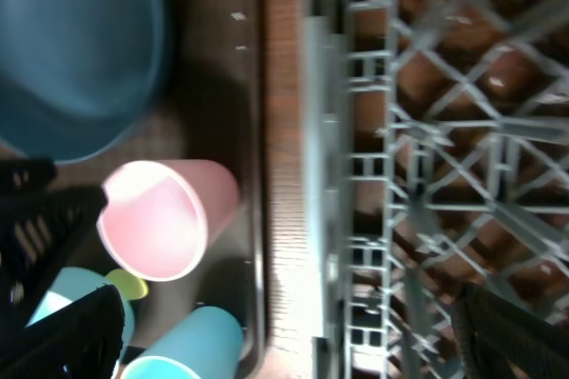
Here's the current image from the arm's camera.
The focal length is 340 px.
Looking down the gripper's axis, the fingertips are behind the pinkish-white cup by 16.0 cm.
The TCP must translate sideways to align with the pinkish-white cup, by 8.6 cm to the left.
